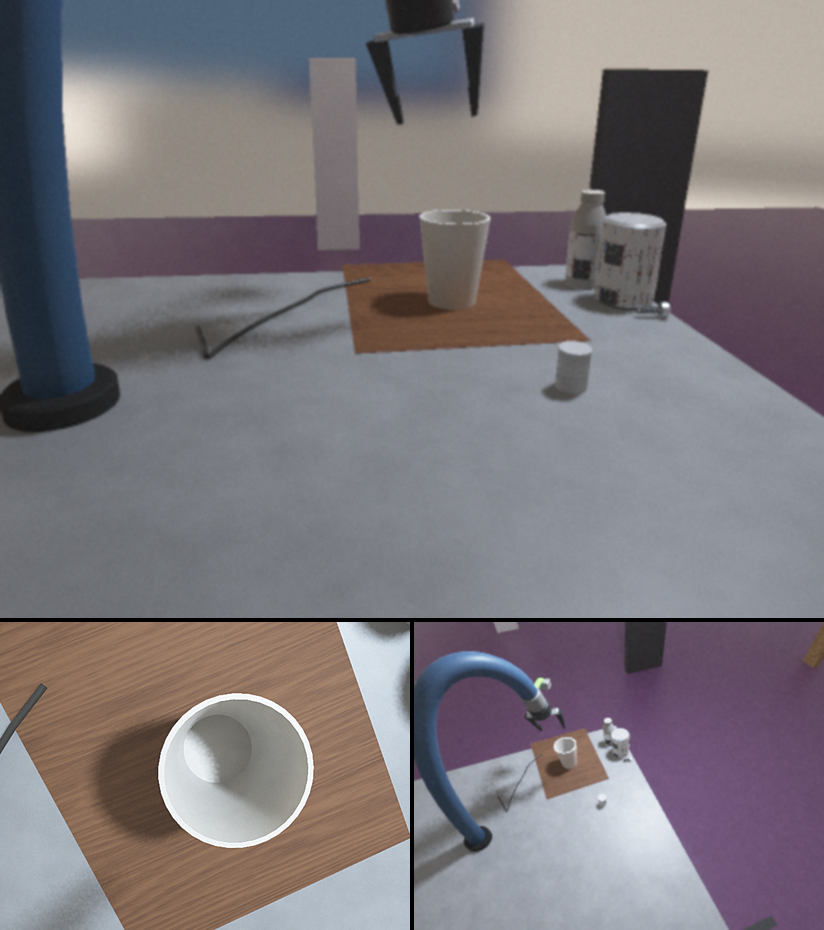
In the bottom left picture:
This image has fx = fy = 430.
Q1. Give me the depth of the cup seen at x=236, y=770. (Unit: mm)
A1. 346 millimetres.

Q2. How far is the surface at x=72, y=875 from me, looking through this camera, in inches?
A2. 14.1 inches.

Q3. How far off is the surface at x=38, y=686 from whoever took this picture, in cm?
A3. 32.8 centimetres.

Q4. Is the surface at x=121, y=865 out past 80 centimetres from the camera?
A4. Nope.

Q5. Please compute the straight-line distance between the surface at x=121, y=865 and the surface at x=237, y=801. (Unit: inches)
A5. 4.8 inches.

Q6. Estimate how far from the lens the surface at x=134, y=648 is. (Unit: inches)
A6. 12.9 inches.

